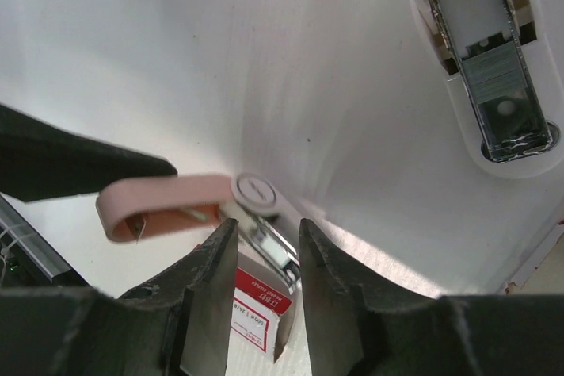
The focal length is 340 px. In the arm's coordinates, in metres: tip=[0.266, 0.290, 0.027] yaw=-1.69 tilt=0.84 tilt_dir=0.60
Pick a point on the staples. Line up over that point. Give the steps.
Staples: at (272, 247)
Spot straight below the gripper: (290, 213)
Gap right in the image ≈ -0.002 m
Gap up in the image ≈ -0.014 m
Image right, in the arm's axes = (cos(yaw), sin(yaw)) = (cos(-1.69), sin(-1.69)) = (-0.119, -0.993)
Image up, in the arm's axes = (-sin(yaw), cos(yaw)) = (0.993, -0.119)
Move = gap right · image right + gap up · image up = -0.002 · (-0.119, -0.993) + (-0.014) · (0.993, -0.119) = (-0.014, 0.004) m
New position = tip + move = (0.266, 0.290) + (-0.014, 0.004) = (0.252, 0.294) m
Distance to move = √((-0.014)² + 0.004²) = 0.015 m
Already lined up (within 0.02 m)? 0.015 < 0.02, so yes
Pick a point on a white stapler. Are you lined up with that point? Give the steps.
White stapler: at (500, 83)
Spot straight below the gripper: (290, 213)
Gap right in the image ≈ 0.076 m
Gap up in the image ≈ 0.060 m
Image right, in the arm's axes = (cos(yaw), sin(yaw)) = (cos(-1.69), sin(-1.69)) = (-0.119, -0.993)
Image up, in the arm's axes = (-sin(yaw), cos(yaw)) = (0.993, -0.119)
Move = gap right · image right + gap up · image up = 0.076 · (-0.119, -0.993) + 0.060 · (0.993, -0.119) = (0.051, -0.083) m
New position = tip + move = (0.266, 0.290) + (0.051, -0.083) = (0.317, 0.207) m
Distance to move = √(0.051² + (-0.083)²) = 0.097 m
Lined up (within 0.02 m)? 0.097 ≥ 0.02, so no
